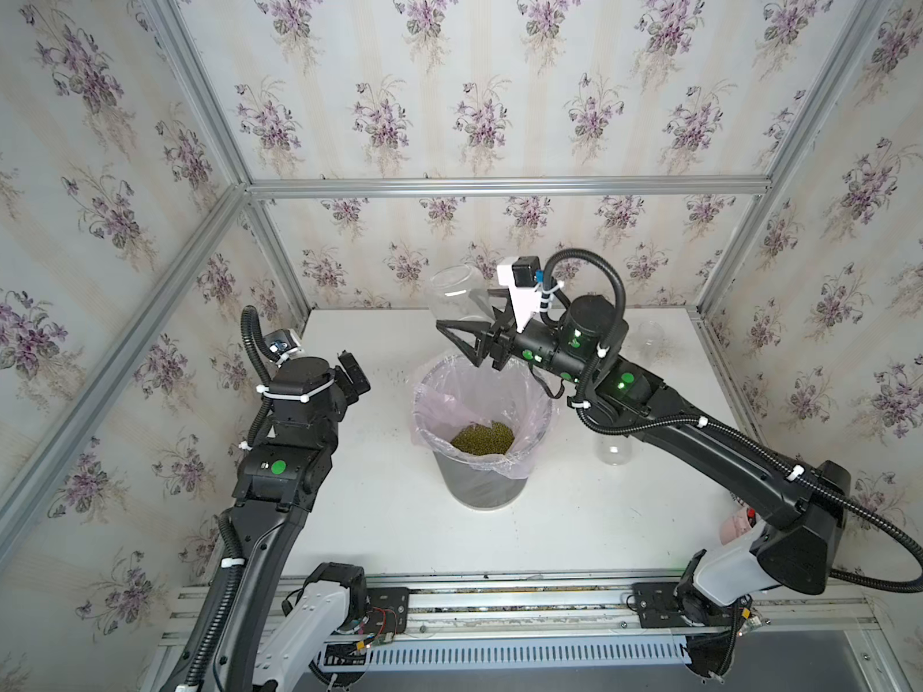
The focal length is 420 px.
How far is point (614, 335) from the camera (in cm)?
46.6
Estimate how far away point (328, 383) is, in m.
0.511
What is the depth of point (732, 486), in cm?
46.8
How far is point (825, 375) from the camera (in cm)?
86.7
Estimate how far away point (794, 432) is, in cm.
94.2
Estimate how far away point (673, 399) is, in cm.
49.8
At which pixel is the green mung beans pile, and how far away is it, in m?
(493, 437), 0.925 m
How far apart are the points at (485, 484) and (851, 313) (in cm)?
76.7
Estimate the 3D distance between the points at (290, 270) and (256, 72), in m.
0.468
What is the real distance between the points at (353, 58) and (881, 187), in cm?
98.4
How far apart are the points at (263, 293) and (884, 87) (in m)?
1.344
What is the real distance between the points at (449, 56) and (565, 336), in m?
0.648
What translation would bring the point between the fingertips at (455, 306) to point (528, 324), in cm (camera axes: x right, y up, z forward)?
10.0, -2.8, -4.4
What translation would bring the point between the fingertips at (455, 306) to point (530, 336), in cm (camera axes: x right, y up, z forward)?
10.2, -4.4, -4.9
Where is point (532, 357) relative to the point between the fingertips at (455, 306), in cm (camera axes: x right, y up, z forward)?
10.6, -7.2, -4.4
